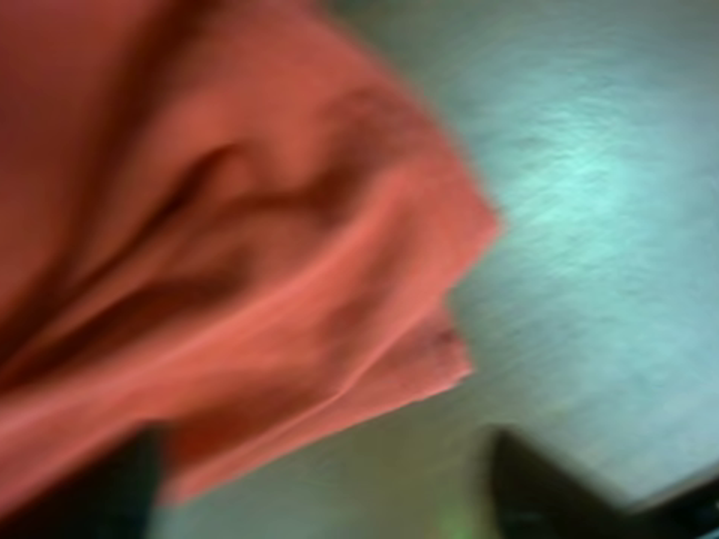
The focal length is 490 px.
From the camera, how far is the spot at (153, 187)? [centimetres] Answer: 14 cm
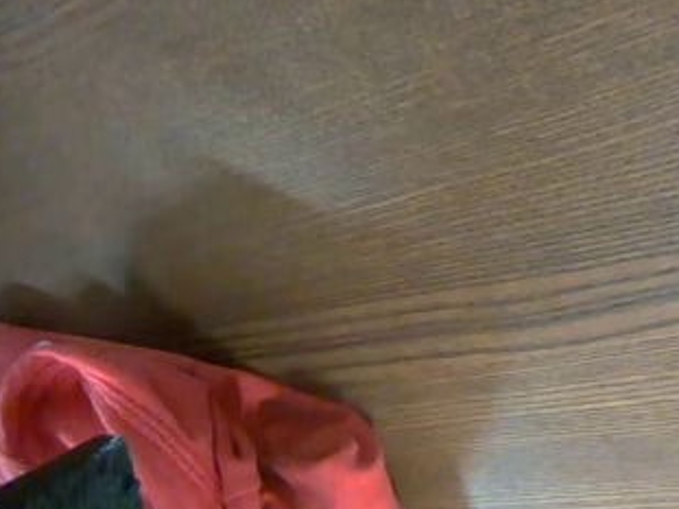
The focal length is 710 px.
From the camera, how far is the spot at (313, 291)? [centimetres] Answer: 30 cm
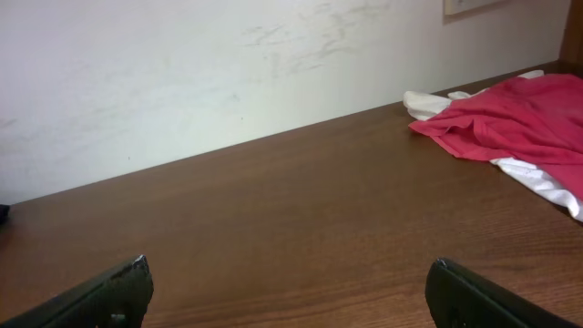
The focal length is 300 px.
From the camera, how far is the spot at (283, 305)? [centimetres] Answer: 28 cm
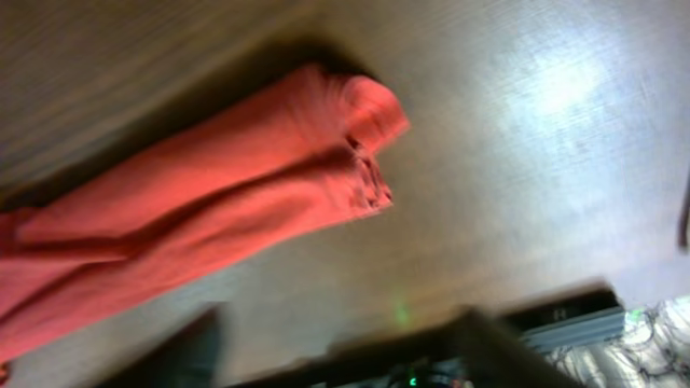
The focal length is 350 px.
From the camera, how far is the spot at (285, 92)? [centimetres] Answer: 17 cm
